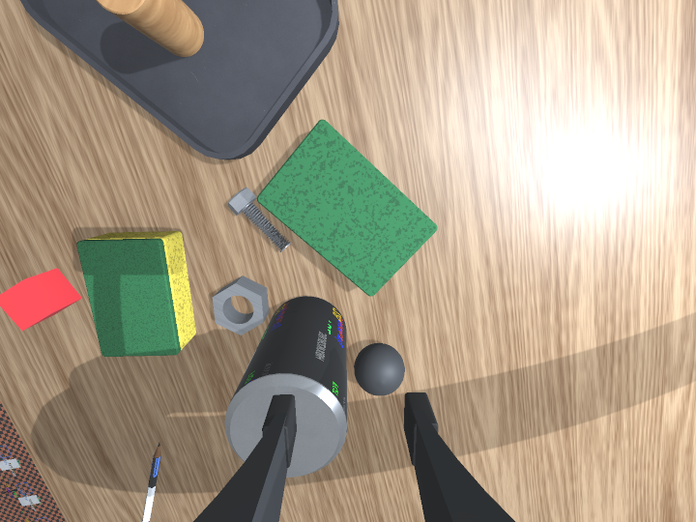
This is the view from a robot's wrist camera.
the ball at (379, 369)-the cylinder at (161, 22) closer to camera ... The cylinder.
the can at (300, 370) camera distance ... 185 millimetres.
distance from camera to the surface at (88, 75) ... 250 millimetres.
